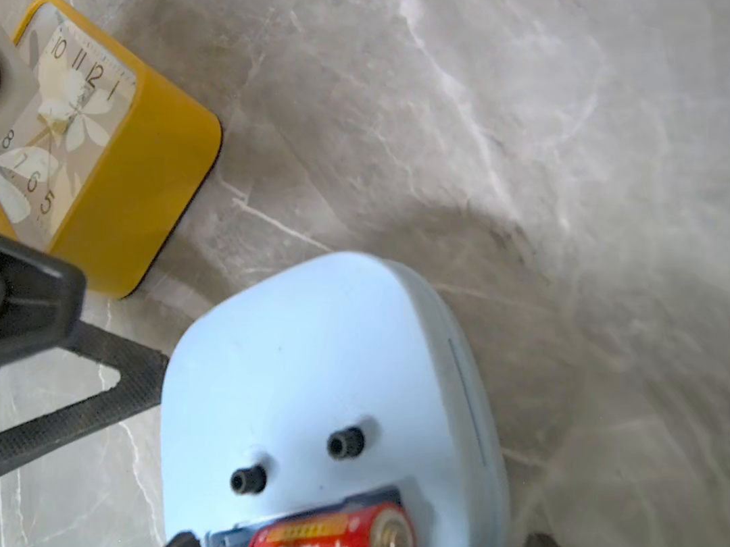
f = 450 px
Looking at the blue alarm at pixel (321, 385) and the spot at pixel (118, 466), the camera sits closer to the blue alarm at pixel (321, 385).
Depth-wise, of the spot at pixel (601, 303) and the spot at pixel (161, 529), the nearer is the spot at pixel (601, 303).
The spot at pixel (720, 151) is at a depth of 0.12 metres.
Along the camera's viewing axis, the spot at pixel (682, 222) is 0.12 metres out.
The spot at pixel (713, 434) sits 0.11 metres from the camera.
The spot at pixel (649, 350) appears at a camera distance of 0.12 metres.
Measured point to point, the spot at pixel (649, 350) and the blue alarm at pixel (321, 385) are 0.08 metres apart.
